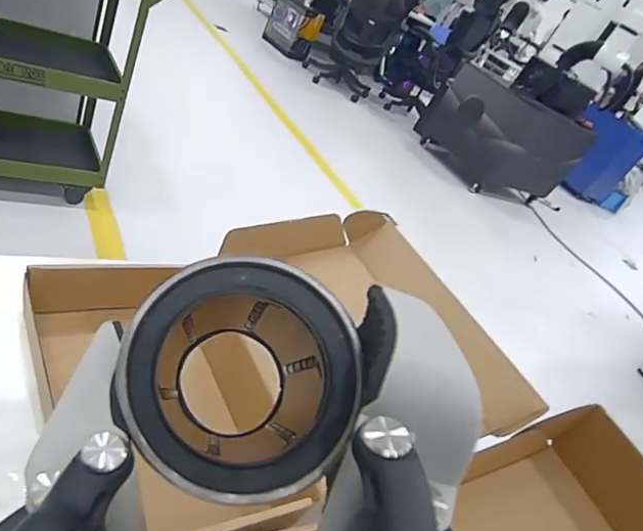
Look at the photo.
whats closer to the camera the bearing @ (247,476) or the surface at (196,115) the bearing @ (247,476)
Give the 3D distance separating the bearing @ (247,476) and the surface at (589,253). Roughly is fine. 4.0 meters
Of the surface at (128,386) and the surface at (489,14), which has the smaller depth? the surface at (128,386)
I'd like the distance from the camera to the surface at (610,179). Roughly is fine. 4.3 meters
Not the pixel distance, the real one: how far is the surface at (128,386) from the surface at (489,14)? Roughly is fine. 4.1 meters
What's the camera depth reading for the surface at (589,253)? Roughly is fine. 3.7 meters
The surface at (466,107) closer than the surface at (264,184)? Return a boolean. false
